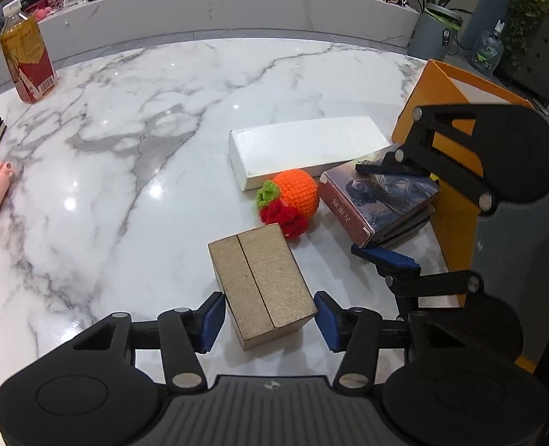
- Depth to the spot at pixel (219, 304), please. [m] A rough figure will do. Number only.
= 0.13
- How far is it from the crochet orange at (289, 200) over to the tan ribbed cardboard box at (261, 282) (m)? A rough figure will do. Number only.
= 0.08
- which one closer to camera, the marble bench at (126, 136) or the tan ribbed cardboard box at (261, 282)?
= tan ribbed cardboard box
- What's the depth of the spot at pixel (444, 28) in this frame (m)? A rough figure will do. Number only.
= 1.21
- Can you tell how far the spot at pixel (148, 61) is from the camera (m)? A rough figure will do. Number only.
= 0.37
